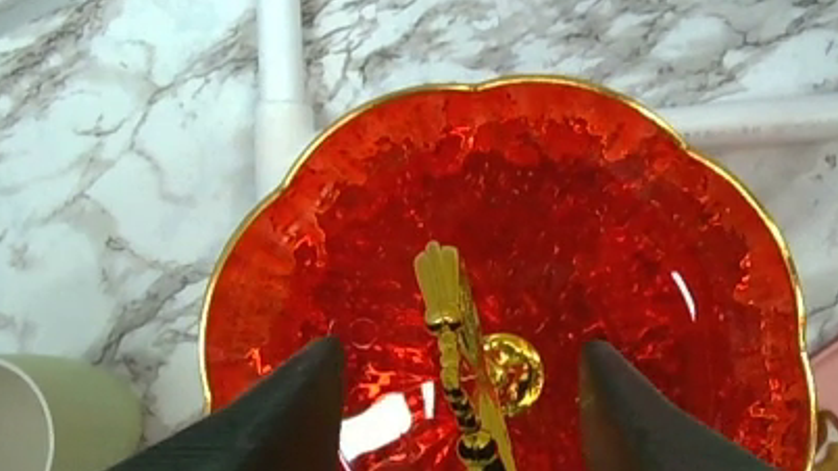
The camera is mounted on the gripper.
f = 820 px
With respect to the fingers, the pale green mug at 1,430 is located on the left.
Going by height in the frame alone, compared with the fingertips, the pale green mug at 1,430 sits lower.
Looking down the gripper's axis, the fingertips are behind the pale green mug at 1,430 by 116 mm.
